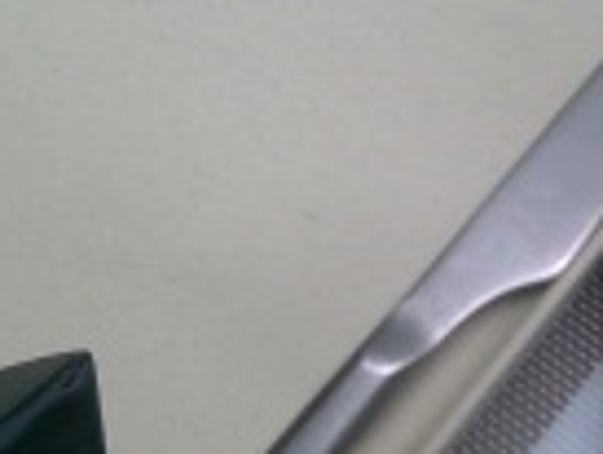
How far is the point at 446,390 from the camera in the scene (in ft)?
0.57

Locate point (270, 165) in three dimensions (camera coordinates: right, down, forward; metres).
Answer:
(-0.005, -0.012, 0.205)

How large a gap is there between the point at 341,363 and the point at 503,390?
0.103 ft

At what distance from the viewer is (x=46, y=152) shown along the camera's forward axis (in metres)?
0.22

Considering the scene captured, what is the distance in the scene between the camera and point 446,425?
6.45 inches

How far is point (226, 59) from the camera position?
219 mm

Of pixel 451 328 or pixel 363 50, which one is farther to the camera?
pixel 363 50

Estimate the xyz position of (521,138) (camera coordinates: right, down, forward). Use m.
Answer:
(0.045, -0.018, 0.194)

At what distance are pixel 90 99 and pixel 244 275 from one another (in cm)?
5.6

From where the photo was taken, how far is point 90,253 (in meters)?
0.20

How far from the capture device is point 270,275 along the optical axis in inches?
7.63

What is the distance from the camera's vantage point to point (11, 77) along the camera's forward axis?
22.9 centimetres

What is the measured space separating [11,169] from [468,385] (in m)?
0.11

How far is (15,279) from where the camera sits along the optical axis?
0.21 m

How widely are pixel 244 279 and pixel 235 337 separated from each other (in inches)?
0.47

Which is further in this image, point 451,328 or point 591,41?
point 591,41

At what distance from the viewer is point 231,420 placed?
18.2 cm

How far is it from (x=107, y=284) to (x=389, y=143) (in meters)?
0.06

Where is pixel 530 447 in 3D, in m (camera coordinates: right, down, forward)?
(0.041, 0.039, 0.166)
